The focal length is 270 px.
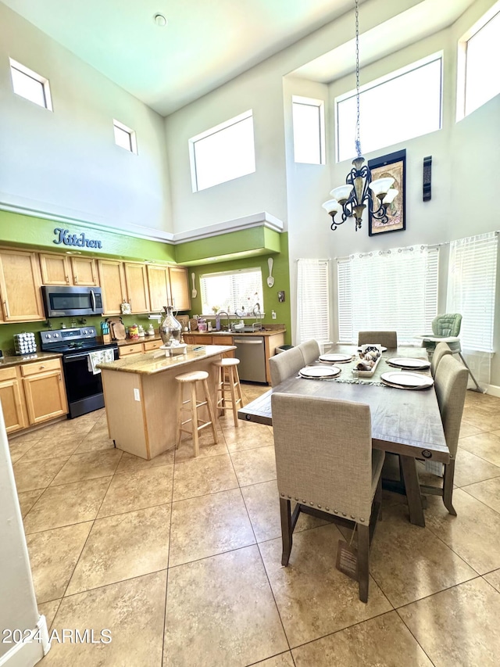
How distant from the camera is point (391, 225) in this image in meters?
4.38

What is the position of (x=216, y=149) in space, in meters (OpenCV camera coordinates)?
(-0.68, -3.67, 5.38)

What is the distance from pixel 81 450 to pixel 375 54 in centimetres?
677

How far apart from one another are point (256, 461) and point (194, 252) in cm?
392

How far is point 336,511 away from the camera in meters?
1.28

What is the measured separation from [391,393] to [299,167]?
4428mm

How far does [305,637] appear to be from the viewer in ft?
3.76

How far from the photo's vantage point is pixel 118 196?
186 inches

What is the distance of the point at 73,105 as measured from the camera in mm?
4105

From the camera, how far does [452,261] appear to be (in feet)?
12.8

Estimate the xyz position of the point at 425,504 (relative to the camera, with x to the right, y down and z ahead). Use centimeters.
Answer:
(121, 118, 185)

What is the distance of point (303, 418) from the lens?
4.08ft

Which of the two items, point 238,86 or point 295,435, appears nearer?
point 295,435

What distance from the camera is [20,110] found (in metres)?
3.54

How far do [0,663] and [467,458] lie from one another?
122 inches

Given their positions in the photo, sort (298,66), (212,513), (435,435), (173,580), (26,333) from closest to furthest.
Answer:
(435,435) → (173,580) → (212,513) → (26,333) → (298,66)

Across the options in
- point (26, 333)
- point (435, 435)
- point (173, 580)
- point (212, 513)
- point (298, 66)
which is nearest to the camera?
point (435, 435)

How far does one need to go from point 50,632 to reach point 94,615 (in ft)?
0.58

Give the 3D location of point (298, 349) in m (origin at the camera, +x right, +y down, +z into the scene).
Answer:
(0.46, 0.16, 2.54)

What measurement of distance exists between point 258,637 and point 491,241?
4605 millimetres

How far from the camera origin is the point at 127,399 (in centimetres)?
257

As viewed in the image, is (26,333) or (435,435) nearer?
(435,435)

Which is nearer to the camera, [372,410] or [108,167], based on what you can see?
[372,410]
